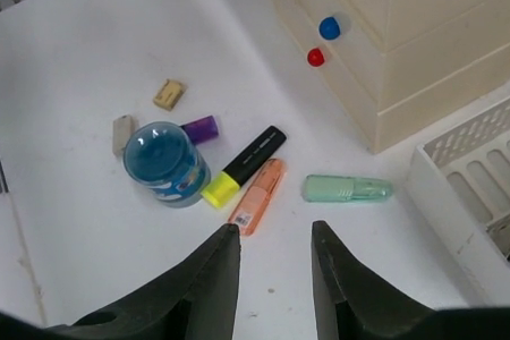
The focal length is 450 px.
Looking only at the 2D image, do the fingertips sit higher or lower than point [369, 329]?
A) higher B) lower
A

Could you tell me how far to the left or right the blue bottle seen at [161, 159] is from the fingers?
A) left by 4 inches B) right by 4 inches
A

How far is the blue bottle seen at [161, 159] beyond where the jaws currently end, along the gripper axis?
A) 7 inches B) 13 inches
A

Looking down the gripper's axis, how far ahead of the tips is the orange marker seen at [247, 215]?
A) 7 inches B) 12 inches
A

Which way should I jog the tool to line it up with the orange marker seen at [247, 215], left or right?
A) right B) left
B

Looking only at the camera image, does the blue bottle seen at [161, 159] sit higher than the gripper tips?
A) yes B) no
A

